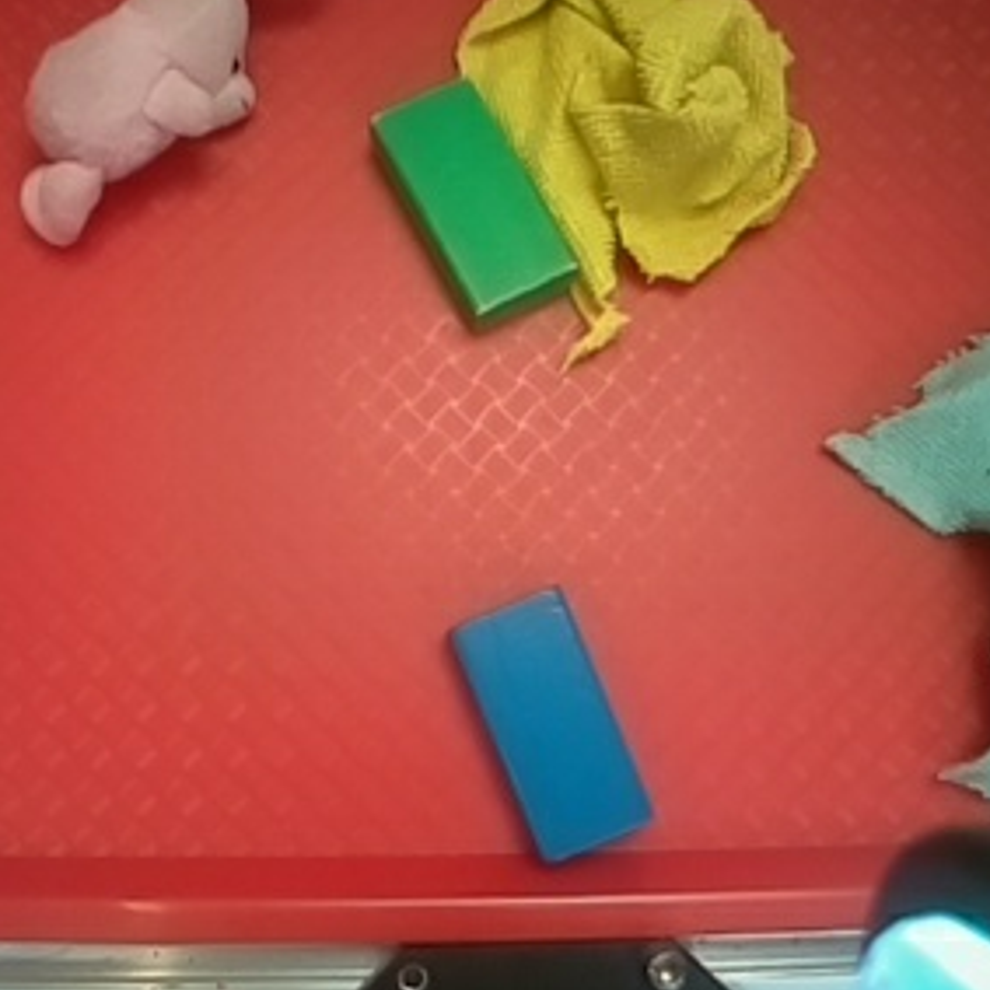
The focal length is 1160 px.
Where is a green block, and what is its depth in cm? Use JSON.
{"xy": [470, 204], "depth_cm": 28.8}
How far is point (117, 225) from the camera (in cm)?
30.1
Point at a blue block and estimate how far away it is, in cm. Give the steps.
Location: (550, 718)
Edge pixels: (502, 606), (602, 849)
Apparent size = sqrt((602 - 502)^2 + (849 - 606)^2) = 263 px
Actual size: about 6.1 cm
Depth = focal length * actual size / apparent size = 1160 * 6.1 / 263 = 26.9 cm
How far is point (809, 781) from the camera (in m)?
0.285
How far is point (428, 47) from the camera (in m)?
0.310
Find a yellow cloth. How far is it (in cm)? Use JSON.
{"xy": [655, 103], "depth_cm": 26.3}
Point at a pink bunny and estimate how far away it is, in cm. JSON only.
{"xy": [152, 99], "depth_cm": 27.6}
